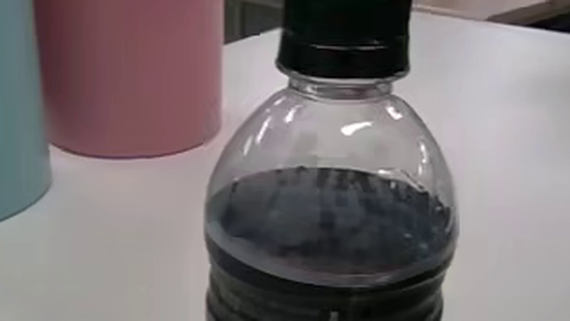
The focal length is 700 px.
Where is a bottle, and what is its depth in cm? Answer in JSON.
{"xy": [330, 238], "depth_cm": 16.7}
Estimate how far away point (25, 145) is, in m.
0.45
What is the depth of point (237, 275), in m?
0.18
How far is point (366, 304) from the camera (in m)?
0.17
